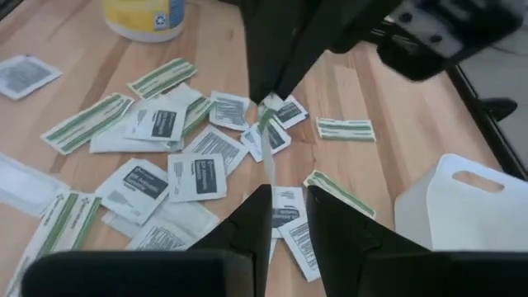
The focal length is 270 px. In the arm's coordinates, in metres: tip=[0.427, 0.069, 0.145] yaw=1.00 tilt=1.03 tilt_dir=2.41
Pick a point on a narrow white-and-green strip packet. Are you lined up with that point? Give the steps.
Narrow white-and-green strip packet: at (70, 134)
Where the gripper would land if it went straight down: (236, 276)
Gap right in the image ≈ -0.170 m
Gap up in the image ≈ 0.113 m
Image right, in the arm's axes = (cos(yaw), sin(yaw)) = (cos(1.00), sin(1.00)) = (0.540, 0.841)
Image up, in the arm's axes = (-sin(yaw), cos(yaw)) = (-0.841, 0.540)
Move = gap right * image right + gap up * image up = -0.170 * (0.540, 0.841) + 0.113 * (-0.841, 0.540) = (-0.187, -0.082) m
Target = tip + move = (0.427, 0.069) + (-0.187, -0.082) = (0.240, -0.013) m
Distance to move = sqrt((-0.187)^2 + (-0.082)^2) = 0.204 m
Lined up (within 0.02 m)? 0.204 >= 0.02, so no
